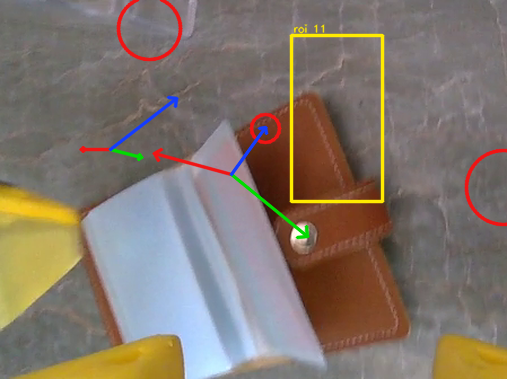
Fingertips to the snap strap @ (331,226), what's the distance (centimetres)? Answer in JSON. {"answer_cm": 7.0}
